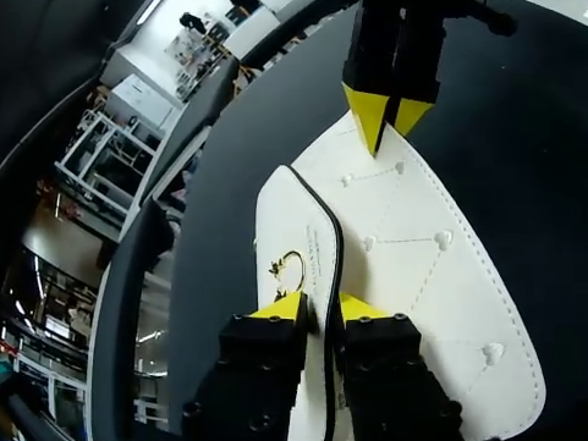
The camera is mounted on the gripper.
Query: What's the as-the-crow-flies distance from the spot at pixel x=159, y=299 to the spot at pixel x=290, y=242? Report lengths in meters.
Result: 1.912 meters
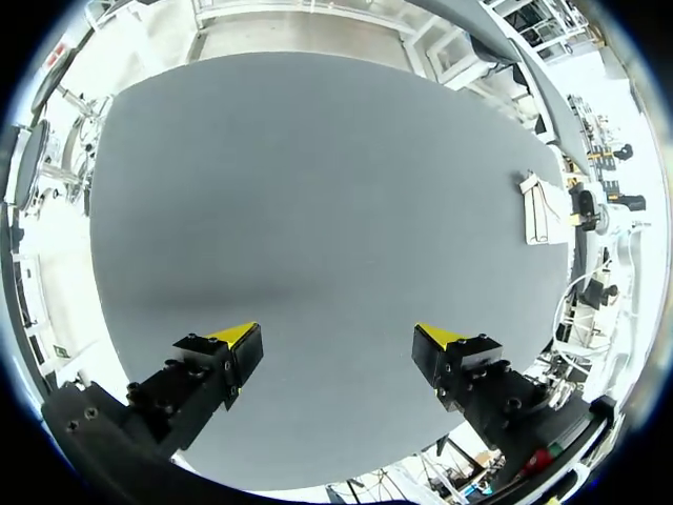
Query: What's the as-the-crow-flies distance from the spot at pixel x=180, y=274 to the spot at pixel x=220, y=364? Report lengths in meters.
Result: 0.166 meters
